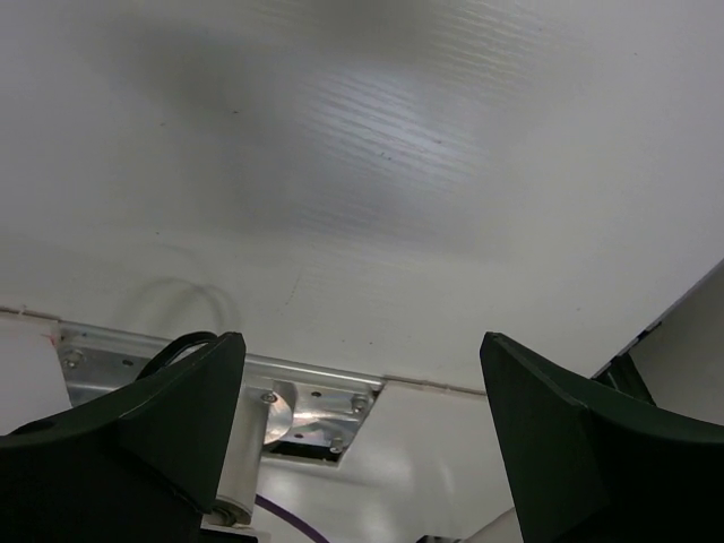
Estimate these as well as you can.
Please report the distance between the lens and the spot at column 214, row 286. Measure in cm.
The estimated depth of the spot at column 214, row 286 from the camera is 24.3 centimeters.

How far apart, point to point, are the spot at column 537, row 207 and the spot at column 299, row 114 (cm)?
The spot at column 537, row 207 and the spot at column 299, row 114 sit about 11.8 centimeters from each other.

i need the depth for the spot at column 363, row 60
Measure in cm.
Judging by eye, the spot at column 363, row 60 is 16.5 centimeters from the camera.

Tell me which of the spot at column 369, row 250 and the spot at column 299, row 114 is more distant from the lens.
Of the pair the spot at column 369, row 250 and the spot at column 299, row 114, the one farther out is the spot at column 369, row 250.

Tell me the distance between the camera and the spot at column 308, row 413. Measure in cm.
The camera is separated from the spot at column 308, row 413 by 29.0 centimeters.

